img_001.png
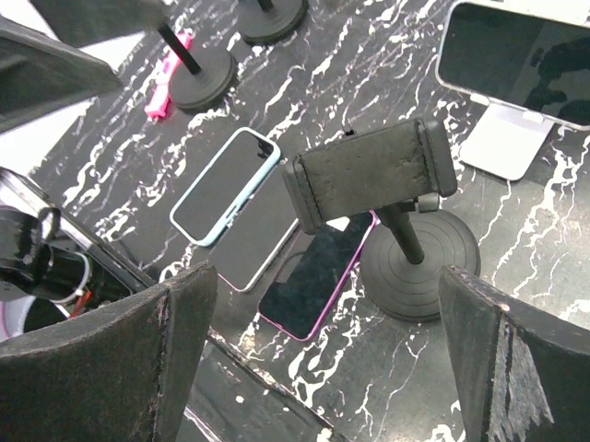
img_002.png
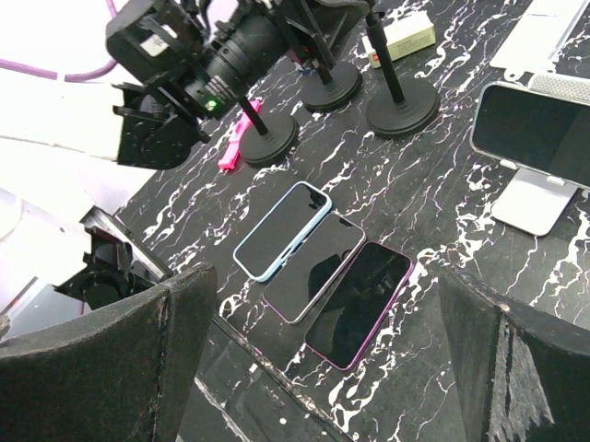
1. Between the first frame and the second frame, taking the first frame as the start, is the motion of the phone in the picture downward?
Yes
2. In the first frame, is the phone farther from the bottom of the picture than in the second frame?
Yes
